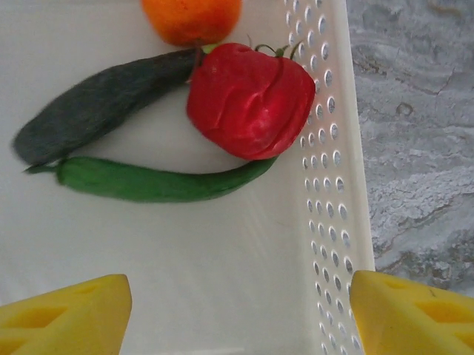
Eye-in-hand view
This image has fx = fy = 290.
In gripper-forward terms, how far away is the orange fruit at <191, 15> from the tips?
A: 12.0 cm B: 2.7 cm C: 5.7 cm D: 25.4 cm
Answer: A
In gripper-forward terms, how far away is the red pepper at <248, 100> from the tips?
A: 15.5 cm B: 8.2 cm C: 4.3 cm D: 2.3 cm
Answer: B
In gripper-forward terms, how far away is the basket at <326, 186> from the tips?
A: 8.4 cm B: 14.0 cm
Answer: A
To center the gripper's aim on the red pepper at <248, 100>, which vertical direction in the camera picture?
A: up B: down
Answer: A
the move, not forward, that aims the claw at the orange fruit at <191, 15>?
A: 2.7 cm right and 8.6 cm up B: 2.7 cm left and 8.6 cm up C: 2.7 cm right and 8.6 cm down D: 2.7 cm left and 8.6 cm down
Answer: B
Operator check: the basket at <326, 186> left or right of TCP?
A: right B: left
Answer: A
